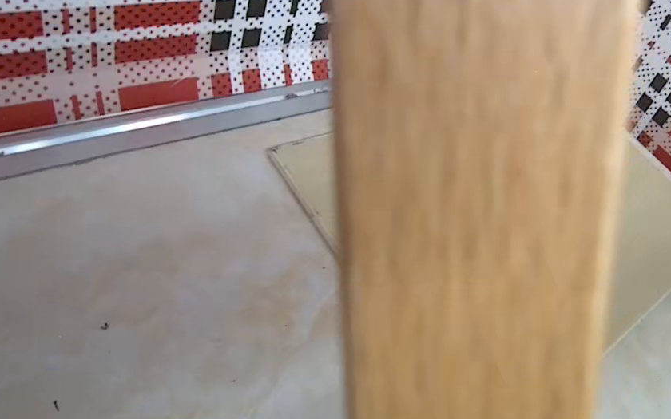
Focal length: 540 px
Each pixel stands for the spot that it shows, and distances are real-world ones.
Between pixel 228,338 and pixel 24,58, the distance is 25.5cm.
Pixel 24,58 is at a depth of 45.7cm.
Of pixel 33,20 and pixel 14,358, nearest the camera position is pixel 14,358.
